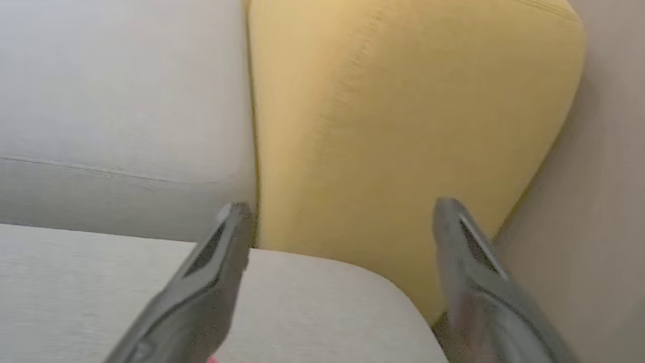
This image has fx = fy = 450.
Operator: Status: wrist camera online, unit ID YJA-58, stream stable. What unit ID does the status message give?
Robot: The unit ID is YJA-58.
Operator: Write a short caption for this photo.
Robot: A gripper's two fingers reach toward an upholstered seat with grey and yellow cushions.
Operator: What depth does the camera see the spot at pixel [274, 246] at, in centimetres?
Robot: 59.7 cm
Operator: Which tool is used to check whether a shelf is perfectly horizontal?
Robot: A spirit level
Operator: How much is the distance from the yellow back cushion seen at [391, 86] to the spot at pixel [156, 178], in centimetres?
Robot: 30.9 cm
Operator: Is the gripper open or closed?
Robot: The gripper is open, with a wide gap between its two fingers.
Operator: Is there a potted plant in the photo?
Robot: No, there is no potted plant in the photo.
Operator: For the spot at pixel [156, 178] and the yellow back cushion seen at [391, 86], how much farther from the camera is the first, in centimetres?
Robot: 9.2 cm
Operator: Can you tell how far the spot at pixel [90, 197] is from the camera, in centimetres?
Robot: 54.3 cm
